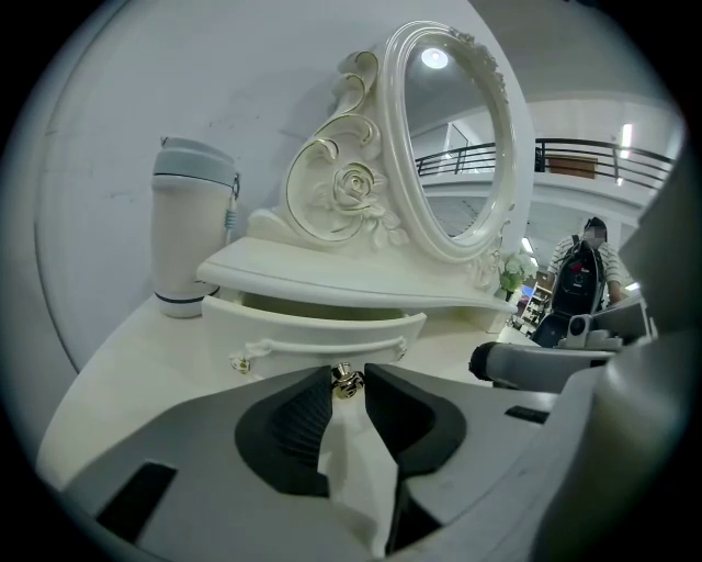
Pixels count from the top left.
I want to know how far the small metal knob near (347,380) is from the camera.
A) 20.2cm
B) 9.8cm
B
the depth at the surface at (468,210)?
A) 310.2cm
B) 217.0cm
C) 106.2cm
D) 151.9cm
A
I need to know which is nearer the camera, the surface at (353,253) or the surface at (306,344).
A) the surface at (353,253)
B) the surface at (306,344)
B
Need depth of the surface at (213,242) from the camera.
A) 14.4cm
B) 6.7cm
A
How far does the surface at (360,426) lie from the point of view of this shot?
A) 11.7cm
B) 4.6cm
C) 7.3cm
A
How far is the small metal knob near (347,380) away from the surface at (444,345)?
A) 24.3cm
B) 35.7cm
A
